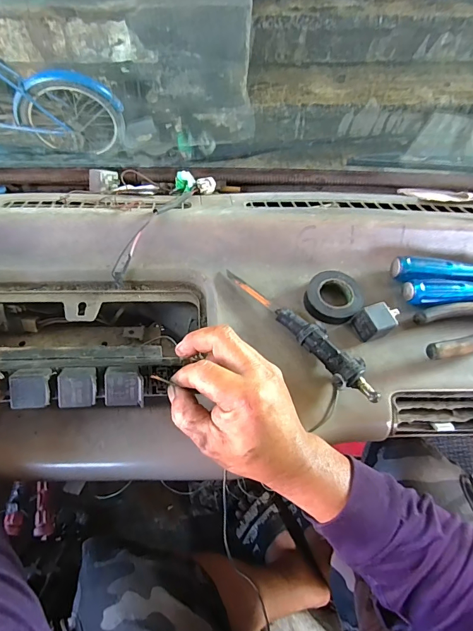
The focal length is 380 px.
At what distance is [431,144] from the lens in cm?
52.4

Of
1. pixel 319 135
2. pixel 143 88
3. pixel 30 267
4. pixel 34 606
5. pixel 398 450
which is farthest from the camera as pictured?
pixel 319 135

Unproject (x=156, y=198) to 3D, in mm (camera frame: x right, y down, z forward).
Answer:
(-105, -149, 488)

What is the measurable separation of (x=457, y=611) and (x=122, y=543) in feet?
1.27

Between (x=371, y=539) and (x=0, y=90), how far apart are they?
2049 mm

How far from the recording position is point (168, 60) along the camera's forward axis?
5.313 feet

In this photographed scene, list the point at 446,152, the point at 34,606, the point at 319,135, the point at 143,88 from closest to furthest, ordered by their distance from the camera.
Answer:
the point at 34,606 → the point at 446,152 → the point at 143,88 → the point at 319,135

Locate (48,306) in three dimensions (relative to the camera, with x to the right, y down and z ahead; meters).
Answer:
(-0.223, -0.010, 0.431)

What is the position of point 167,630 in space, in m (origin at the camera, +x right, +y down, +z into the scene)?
(-0.078, 0.352, 0.405)

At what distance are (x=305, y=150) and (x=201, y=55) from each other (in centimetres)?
66.1

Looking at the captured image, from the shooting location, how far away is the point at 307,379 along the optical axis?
1.296 ft

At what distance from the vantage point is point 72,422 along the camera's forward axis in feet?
1.14

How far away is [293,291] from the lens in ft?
1.46

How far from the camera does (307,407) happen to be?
379mm

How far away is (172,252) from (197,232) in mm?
36

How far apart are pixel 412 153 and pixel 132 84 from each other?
1.57 metres

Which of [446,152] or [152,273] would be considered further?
[446,152]

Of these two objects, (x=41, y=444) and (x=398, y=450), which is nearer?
(x=41, y=444)

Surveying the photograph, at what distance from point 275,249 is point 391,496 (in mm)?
271

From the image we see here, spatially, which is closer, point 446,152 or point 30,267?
point 30,267

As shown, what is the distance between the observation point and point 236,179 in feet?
1.76

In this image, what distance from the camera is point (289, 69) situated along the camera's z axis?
1.90 meters

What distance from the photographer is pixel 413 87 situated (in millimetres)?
1841
